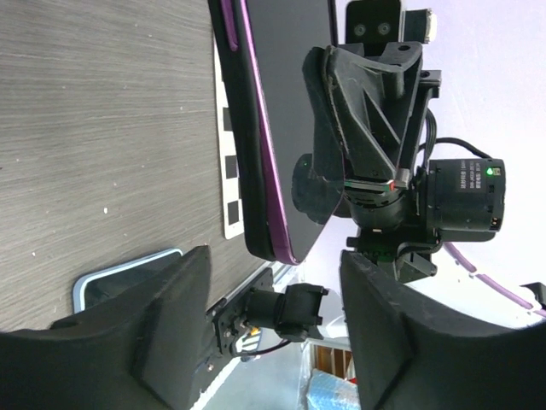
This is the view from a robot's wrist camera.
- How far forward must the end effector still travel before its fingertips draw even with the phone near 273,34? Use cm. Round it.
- 4 cm
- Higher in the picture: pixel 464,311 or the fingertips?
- the fingertips
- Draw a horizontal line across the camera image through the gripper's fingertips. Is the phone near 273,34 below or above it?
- above
